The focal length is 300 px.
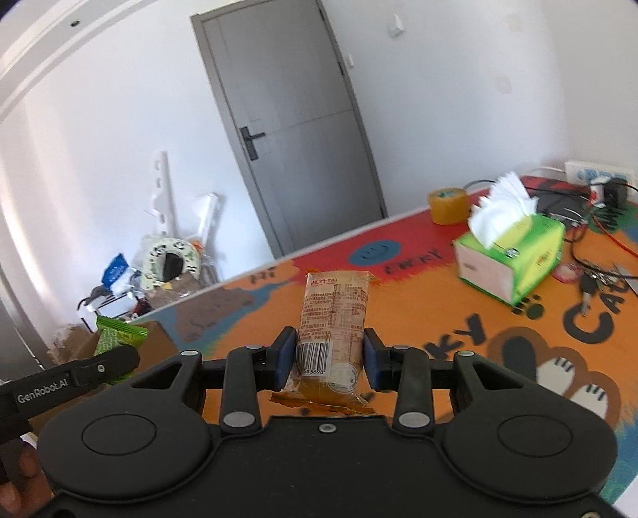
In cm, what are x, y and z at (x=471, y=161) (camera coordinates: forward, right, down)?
(96.7, 52.9, -37.7)

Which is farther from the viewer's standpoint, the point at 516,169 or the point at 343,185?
the point at 343,185

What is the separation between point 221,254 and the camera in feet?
6.550

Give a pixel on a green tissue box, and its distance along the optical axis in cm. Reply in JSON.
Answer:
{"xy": [514, 259], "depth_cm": 27.3}

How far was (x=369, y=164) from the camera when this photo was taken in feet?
6.604

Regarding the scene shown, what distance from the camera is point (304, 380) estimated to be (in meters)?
0.121

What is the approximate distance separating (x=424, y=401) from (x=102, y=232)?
2365mm

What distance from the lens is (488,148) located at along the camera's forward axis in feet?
2.744

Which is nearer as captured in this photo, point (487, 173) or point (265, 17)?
point (487, 173)

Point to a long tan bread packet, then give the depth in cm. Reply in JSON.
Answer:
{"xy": [334, 323], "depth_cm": 13.3}

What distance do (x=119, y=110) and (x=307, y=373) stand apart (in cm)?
221.2

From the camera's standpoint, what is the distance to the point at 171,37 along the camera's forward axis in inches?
53.13

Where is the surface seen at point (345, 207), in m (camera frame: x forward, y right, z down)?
(2.095, 0.122, -0.398)

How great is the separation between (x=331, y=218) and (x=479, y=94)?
144.3 centimetres

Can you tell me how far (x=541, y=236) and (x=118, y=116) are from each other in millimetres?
2262

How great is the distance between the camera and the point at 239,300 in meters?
0.517

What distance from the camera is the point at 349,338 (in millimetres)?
127

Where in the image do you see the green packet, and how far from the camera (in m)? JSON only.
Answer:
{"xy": [118, 337], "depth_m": 0.179}

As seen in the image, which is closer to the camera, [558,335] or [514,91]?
[558,335]

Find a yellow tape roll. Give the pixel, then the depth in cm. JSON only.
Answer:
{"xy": [449, 205], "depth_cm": 51.8}

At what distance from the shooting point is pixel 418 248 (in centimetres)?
49.0
